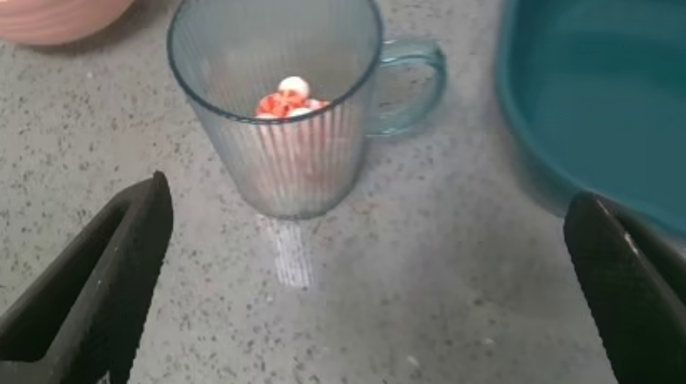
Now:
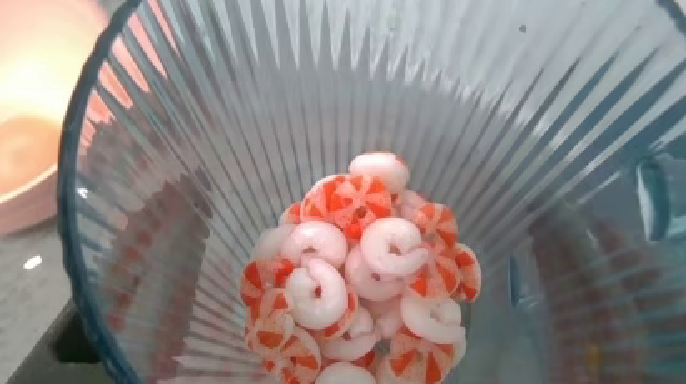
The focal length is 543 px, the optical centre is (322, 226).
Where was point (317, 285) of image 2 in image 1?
out of view
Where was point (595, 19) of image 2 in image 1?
out of view
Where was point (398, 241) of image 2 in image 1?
out of view
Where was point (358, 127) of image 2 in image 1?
out of view
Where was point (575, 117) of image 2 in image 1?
out of view
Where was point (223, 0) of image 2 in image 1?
out of view
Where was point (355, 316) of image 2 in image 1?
out of view
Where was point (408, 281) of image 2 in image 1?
out of view
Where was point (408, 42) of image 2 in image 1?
out of view
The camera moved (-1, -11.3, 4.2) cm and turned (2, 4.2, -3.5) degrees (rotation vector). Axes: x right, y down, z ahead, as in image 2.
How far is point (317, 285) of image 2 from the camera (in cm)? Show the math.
Match in image 1: out of view, so can't triangulate
Depth ≈ 12.5 cm
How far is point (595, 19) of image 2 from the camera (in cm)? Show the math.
Match in image 1: out of view, so can't triangulate
Depth ≈ 9.8 cm
